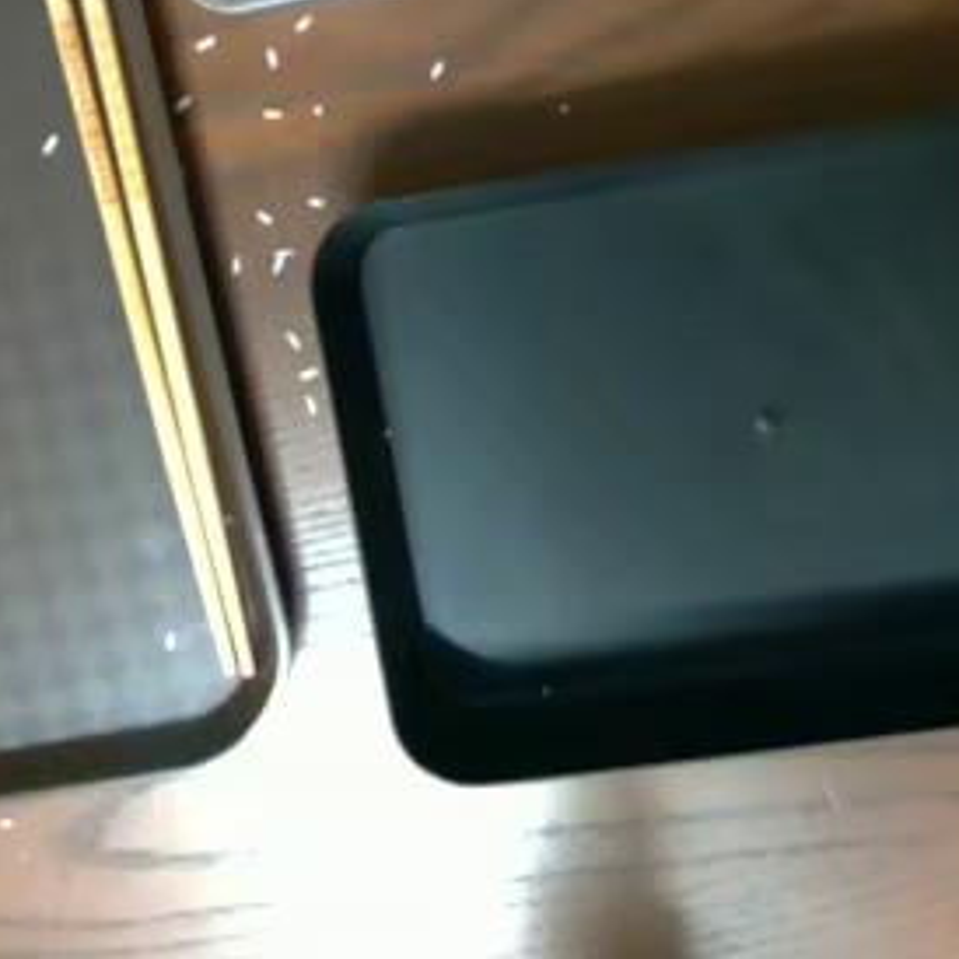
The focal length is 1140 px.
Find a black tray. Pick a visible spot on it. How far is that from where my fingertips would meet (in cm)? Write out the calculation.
Where the fingertips would meet: pixel (417, 740), depth ≈ 9.5 cm
Black tray: pixel (806, 432), depth ≈ 37.0 cm
Ahead = object depth - fingertip depth = 37.0 - 9.5 = 27.5 cm
Right of the fingertips ≈ 12.6 cm
Down from the fingertips ≈ 0.1 cm
Total distance = √(ahead² + right² + down²) = √(27.5² + 12.6² + 0.1²) = 30.2 cm
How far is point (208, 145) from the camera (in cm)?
37.6
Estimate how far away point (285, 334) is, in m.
0.382
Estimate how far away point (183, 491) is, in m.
0.389
